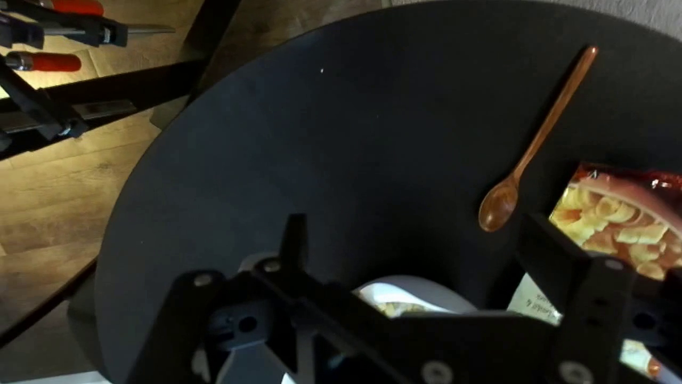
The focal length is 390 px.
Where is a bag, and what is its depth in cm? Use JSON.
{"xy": [620, 216], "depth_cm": 44.7}
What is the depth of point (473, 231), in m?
0.51
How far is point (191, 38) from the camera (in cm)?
109.2
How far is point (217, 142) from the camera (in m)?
0.48
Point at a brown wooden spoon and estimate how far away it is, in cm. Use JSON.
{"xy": [541, 135], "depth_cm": 44.7}
